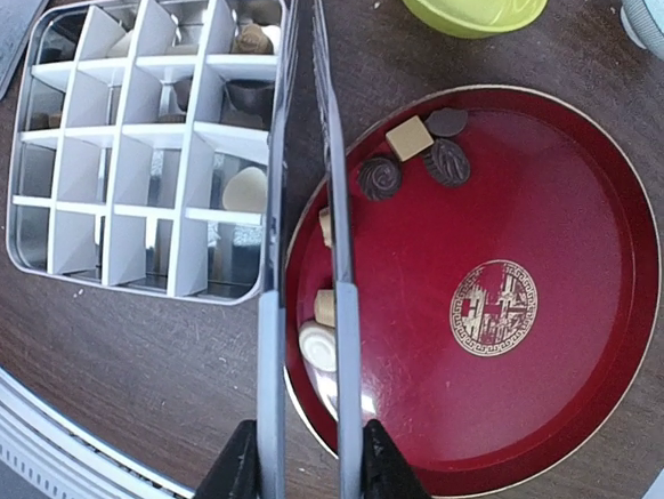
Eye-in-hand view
To the gripper's fingertips, which is closer: the red plate @ x=508, y=286 or the white divided box @ x=114, y=202?
A. the white divided box B. the red plate
Answer:
A.
To end up at the chocolate @ x=381, y=175, should the red plate @ x=508, y=286 be nudged left or right?
A. right B. left
Answer:
B.
Using the chocolate @ x=381, y=175 as the anchor, which vertical direction in the image is the red plate @ x=508, y=286? Choose up or down.
A. down B. up
Answer:
A.
